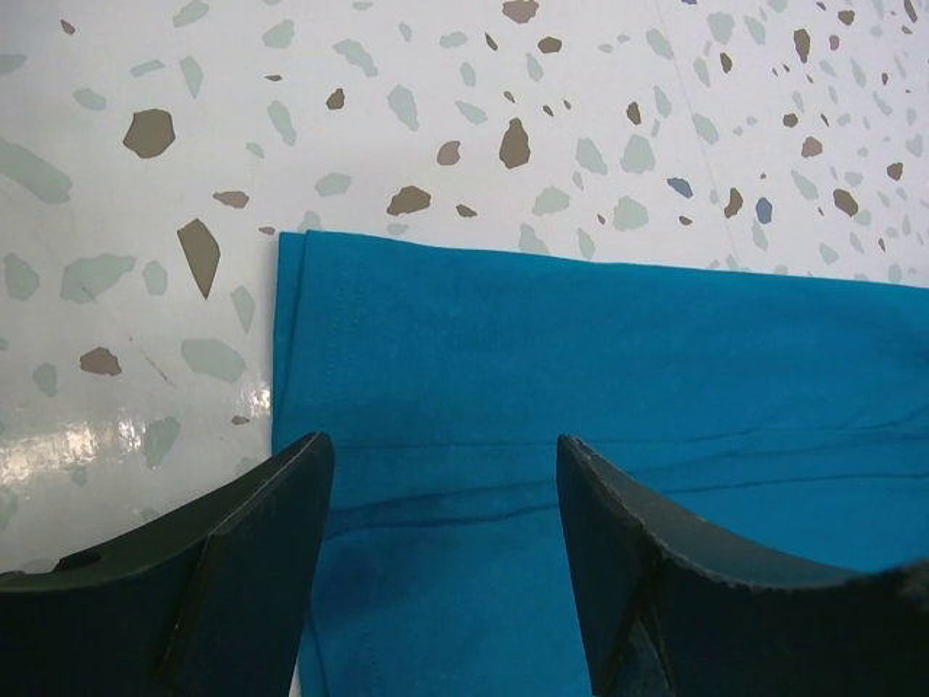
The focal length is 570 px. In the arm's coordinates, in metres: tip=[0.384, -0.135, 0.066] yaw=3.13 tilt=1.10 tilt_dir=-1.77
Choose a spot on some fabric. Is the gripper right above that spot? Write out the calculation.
Fabric: pixel (759, 398)
Spot straight below the gripper: (393, 455)
Offset right in the image ≈ 0.178 m
Offset up in the image ≈ 0.029 m
Image right, in the arm's axes = (cos(yaw), sin(yaw)) = (cos(3.13), sin(3.13)) = (-1.000, 0.012)
Image up, in the arm's axes = (-sin(yaw), cos(yaw)) = (-0.012, -1.000)
Move = offset right × image right + offset up × image up = 0.178 × (-1.000, 0.012) + 0.029 × (-0.012, -1.000) = (-0.178, -0.027) m
New position = tip + move = (0.384, -0.135) + (-0.178, -0.027) = (0.206, -0.162) m
Distance to move = √((-0.178)² + (-0.027)²) = 0.180 m
Lined up (within 0.02 m)? 0.180 ≥ 0.02, so no
